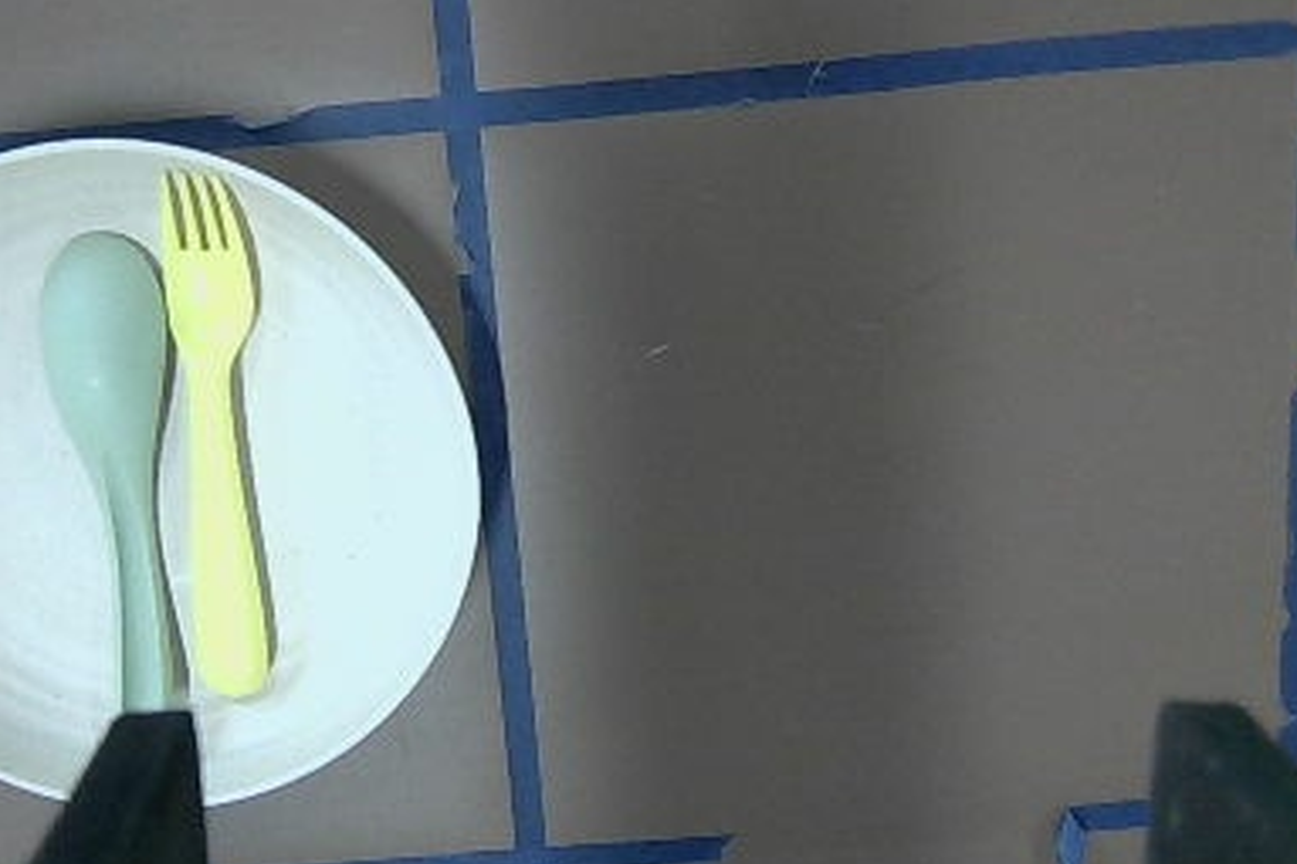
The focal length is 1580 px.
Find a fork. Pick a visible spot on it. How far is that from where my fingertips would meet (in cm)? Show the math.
Where the fingertips would meet: at (673, 748), depth ≈ 15.9 cm
Fork: at (204, 232), depth ≈ 44.2 cm
Ahead = object depth - fingertip depth = 44.2 - 15.9 = 28.3 cm
Right of the fingertips ≈ -11.0 cm
Down from the fingertips ≈ -7.5 cm
Total distance = √(ahead² + right² + down²) = √(28.3² + (-11.0)² + (-7.5)²) = 31.3 cm
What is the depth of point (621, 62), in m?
0.44
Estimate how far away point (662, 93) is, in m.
0.44
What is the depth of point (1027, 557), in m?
0.47
